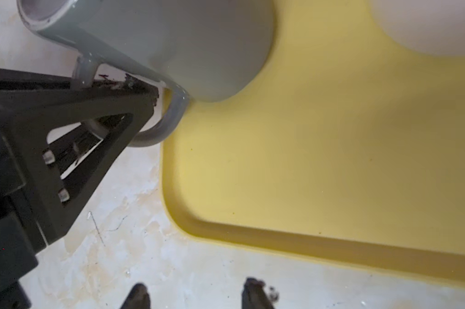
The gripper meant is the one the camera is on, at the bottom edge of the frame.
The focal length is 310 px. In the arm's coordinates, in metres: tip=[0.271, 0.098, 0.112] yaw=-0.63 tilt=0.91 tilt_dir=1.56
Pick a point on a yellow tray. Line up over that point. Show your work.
Yellow tray: at (384, 156)
Spot straight below the gripper: (288, 254)
Gap right in the image ≈ 0.049 m
Gap up in the image ≈ 0.045 m
Image right, in the arm's axes = (cos(yaw), sin(yaw)) = (cos(-0.63), sin(-0.63)) = (0.808, -0.589)
Image up, in the arm's axes = (-sin(yaw), cos(yaw)) = (0.589, 0.808)
Move = gap right × image right + gap up × image up = 0.049 × (0.808, -0.589) + 0.045 × (0.589, 0.808) = (0.066, 0.007) m
Target = tip + move = (0.271, 0.098) + (0.066, 0.007) = (0.337, 0.105) m
Length of the move = √(0.066² + 0.007²) = 0.066 m
Lined up before the move (within 0.02 m)? 0.066 ≥ 0.02, so no
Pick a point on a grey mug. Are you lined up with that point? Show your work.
Grey mug: at (146, 2)
Spot straight below the gripper: (288, 254)
Gap right in the image ≈ -0.019 m
Gap up in the image ≈ 0.100 m
Image right, in the arm's axes = (cos(yaw), sin(yaw)) = (cos(-0.63), sin(-0.63)) = (0.808, -0.589)
Image up, in the arm's axes = (-sin(yaw), cos(yaw)) = (0.589, 0.808)
Move = gap right × image right + gap up × image up = -0.019 × (0.808, -0.589) + 0.100 × (0.589, 0.808) = (0.044, 0.092) m
Target = tip + move = (0.271, 0.098) + (0.044, 0.092) = (0.315, 0.190) m
Length of the move = √(0.044² + 0.092²) = 0.102 m
Lined up (within 0.02 m)? 0.102 ≥ 0.02, so no
